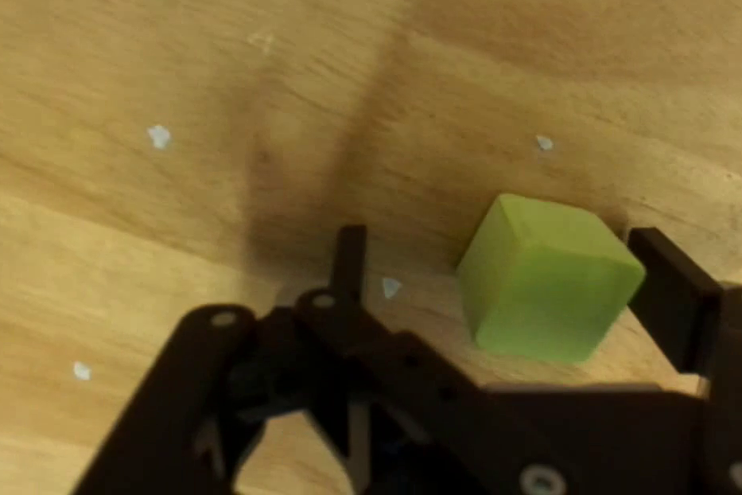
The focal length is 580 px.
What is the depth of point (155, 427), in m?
0.084
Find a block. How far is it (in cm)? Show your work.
Pixel: (553, 281)
Edge pixels: (469, 245), (613, 322)
Span in the image = sqrt((613 - 469)**2 + (322 - 245)**2) = 163 px
True span ~ 4.0 cm
Depth = focal length * true span / span in the image = 580 * 4.0 / 163 = 14.2 cm
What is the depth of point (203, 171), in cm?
14.9
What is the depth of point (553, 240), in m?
0.134
